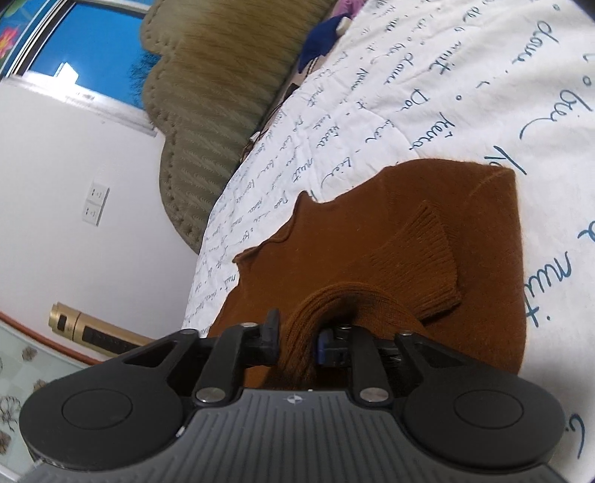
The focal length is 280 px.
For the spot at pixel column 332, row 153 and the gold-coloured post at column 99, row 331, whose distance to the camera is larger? gold-coloured post at column 99, row 331
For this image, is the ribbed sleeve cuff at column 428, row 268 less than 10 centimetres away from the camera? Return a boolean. False
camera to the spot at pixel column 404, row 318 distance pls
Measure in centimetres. 10.7
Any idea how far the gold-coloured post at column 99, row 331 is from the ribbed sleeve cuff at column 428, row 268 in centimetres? 111.7
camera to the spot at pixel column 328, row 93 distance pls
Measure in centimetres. 35.9
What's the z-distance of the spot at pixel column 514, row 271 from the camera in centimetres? 8.9
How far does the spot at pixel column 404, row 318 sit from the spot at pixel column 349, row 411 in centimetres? 6.7
